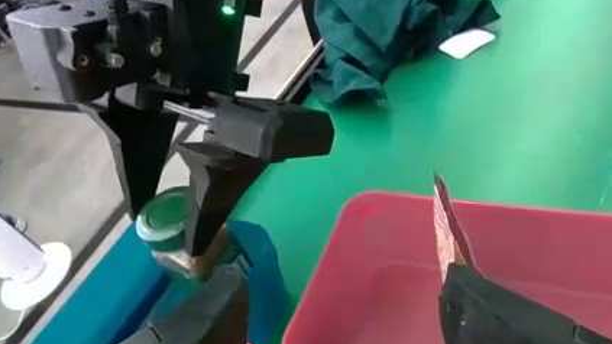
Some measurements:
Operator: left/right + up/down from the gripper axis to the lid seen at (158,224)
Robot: 0.097m to the left; 0.052m down
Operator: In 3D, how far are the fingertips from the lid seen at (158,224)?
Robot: 0.203m
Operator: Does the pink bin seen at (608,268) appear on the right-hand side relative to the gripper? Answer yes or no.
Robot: yes
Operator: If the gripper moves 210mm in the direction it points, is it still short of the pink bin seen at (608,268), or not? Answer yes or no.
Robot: no
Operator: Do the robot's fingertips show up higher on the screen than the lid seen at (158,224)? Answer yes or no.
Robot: no
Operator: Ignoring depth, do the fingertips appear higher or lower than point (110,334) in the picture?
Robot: higher
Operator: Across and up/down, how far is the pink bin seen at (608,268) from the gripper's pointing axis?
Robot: 0.167m to the right; 0.068m down
